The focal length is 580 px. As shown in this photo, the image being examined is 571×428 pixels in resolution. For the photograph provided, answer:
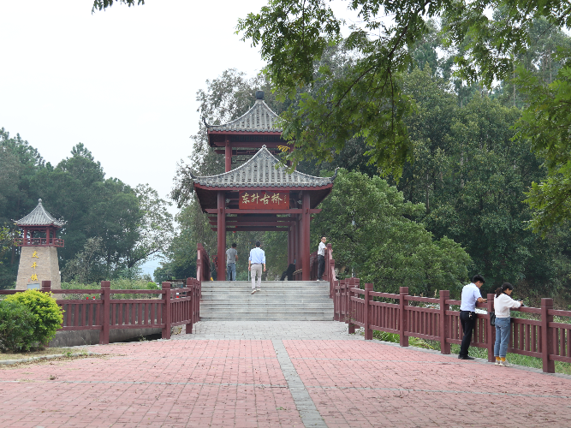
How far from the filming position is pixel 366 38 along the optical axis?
28.5 ft

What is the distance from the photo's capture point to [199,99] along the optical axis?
3637 cm

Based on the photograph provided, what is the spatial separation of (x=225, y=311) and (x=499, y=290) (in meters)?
9.98

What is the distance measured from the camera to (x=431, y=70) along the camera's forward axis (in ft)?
132

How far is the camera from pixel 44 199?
59.8 metres

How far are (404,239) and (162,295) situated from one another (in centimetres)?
1555

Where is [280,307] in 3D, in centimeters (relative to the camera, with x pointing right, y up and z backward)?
(-16, -300, -1864)

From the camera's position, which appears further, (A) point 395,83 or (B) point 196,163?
(B) point 196,163

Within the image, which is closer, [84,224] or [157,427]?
[157,427]

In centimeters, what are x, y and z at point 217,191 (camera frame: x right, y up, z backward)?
(-264, 87, -2247)

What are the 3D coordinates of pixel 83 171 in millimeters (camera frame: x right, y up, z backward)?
(-21837, 4582, -63183)

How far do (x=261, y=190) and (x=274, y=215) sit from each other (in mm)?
5025

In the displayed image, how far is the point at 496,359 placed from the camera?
1006 cm

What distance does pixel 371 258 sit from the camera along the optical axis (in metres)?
25.4

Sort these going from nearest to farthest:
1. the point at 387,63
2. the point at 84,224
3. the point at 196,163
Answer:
the point at 387,63 → the point at 196,163 → the point at 84,224

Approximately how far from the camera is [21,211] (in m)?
59.7

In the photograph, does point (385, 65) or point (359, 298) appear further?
point (359, 298)

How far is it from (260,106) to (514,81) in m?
21.1

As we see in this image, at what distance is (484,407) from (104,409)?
4.07m

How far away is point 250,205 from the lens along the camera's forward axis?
22.3 metres

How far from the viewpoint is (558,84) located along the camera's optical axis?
6.51 m

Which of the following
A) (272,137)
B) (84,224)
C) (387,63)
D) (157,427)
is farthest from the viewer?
(84,224)

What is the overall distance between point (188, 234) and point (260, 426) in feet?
159
